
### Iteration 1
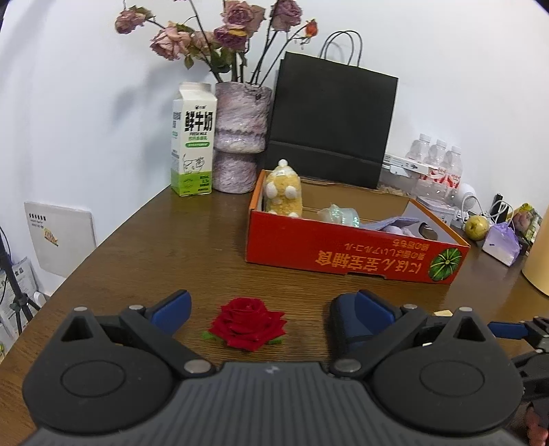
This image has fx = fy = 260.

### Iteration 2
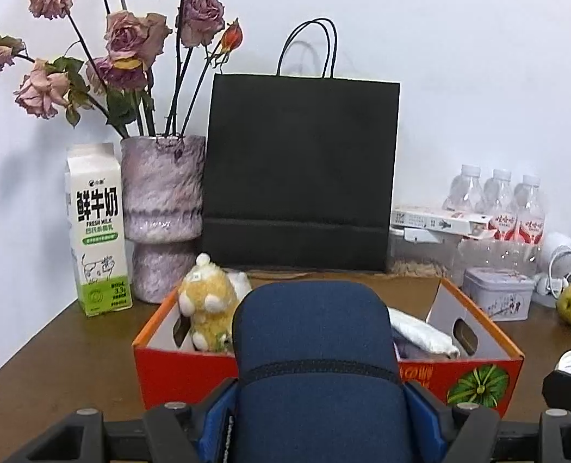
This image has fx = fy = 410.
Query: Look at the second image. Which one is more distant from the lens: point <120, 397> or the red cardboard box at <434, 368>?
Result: point <120, 397>
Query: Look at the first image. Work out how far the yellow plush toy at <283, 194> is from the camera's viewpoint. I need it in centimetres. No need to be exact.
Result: 38 cm
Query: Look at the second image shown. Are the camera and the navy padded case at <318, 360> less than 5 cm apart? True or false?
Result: false
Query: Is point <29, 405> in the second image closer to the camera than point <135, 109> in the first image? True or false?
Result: true
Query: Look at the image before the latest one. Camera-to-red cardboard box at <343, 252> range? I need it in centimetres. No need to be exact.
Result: 30 cm
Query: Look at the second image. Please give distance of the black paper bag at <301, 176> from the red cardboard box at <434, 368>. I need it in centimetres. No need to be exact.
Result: 32 cm
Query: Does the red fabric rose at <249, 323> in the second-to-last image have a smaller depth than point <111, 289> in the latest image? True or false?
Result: true
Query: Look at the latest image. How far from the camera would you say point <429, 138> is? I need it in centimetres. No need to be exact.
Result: 63 cm
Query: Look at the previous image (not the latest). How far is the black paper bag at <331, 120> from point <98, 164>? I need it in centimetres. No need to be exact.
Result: 66 cm
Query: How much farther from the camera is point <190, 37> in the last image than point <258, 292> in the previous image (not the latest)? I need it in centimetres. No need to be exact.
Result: 16 cm
